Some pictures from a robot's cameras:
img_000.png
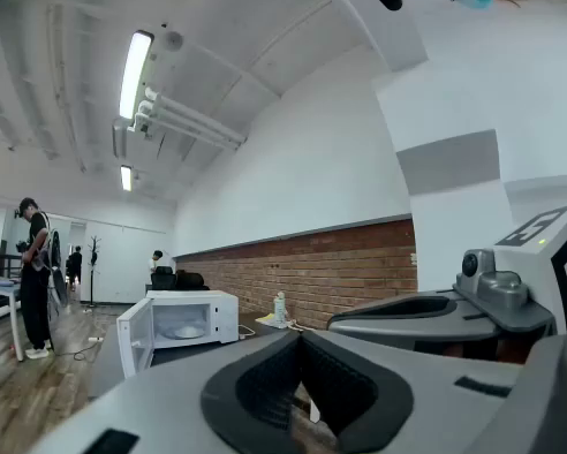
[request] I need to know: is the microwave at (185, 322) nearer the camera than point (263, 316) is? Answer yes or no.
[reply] Yes
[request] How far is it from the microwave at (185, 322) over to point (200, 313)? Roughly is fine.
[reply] ~113 mm
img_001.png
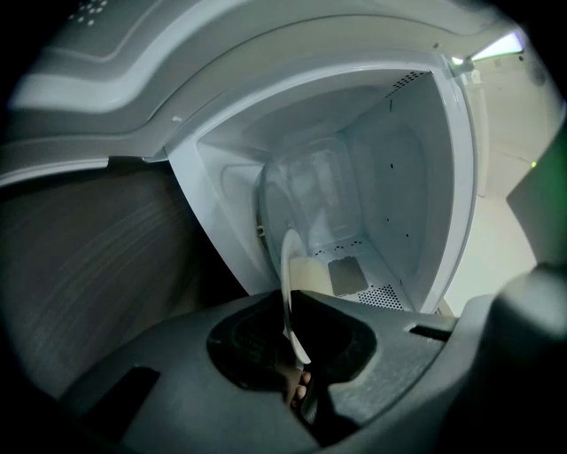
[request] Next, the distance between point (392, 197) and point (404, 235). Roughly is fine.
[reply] ~67 mm
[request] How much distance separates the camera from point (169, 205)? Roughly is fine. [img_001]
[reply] ~94 mm
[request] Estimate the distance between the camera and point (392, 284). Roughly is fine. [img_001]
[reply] ~193 mm
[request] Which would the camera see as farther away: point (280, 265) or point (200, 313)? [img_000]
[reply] Point (280, 265)
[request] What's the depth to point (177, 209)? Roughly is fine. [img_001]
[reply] ~101 mm
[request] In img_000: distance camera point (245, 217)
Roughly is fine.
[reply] ~1776 mm
